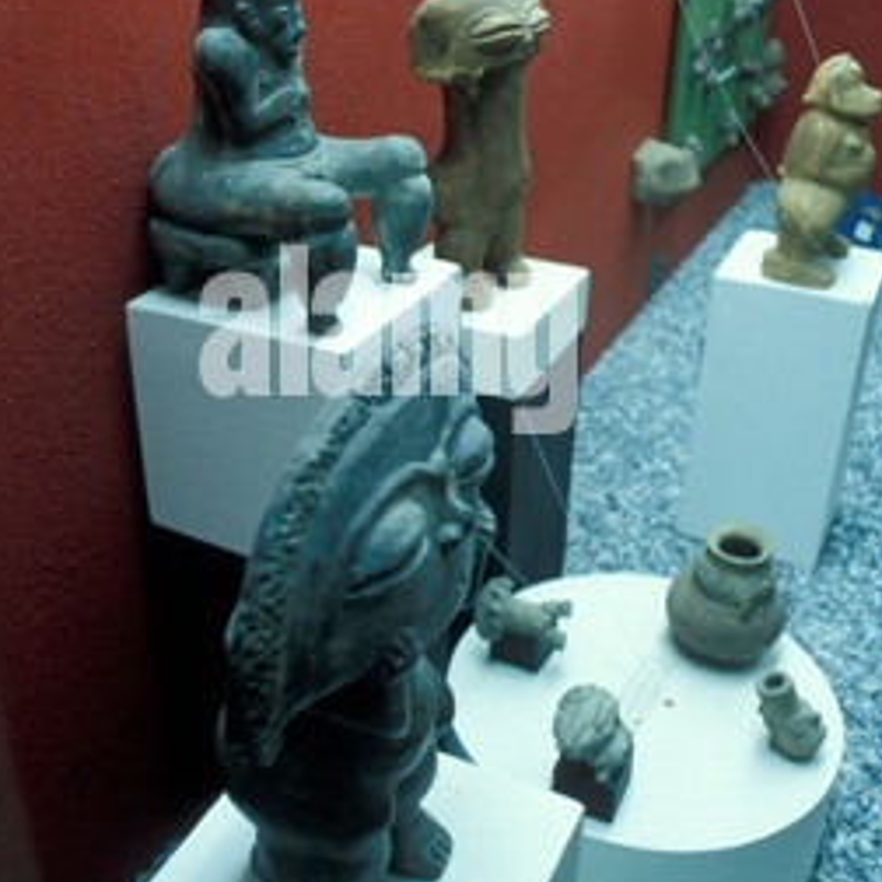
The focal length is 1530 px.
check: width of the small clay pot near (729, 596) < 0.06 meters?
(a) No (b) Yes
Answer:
a
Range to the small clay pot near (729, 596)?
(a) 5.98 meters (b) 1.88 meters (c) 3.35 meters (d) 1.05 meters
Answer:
b
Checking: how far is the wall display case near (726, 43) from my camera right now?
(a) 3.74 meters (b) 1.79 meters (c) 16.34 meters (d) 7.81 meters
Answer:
a
